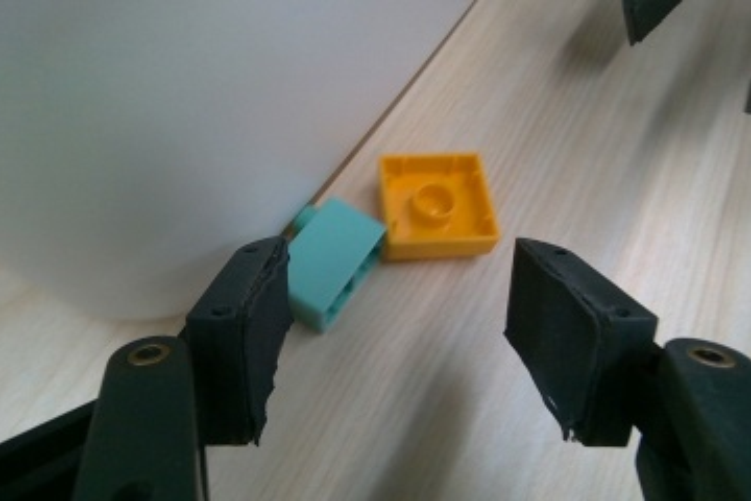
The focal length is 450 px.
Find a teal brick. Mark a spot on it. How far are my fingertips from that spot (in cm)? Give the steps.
Where the fingertips would meet: pixel (401, 280), depth ~ 11.4 cm
Teal brick: pixel (338, 234), depth ~ 12.5 cm
Forward = object depth - fingertip depth = 12.5 - 11.4 = 1.1 cm
Right of the fingertips ~ -1.6 cm
Down from the fingertips ~ -1.2 cm
Distance = sqrt(forward**2 + right**2 + down**2) = sqrt(1.1**2 + (-1.6)**2 + (-1.2)**2) = 2.3 cm
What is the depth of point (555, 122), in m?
0.171
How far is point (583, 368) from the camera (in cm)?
6.7
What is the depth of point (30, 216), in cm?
7.4
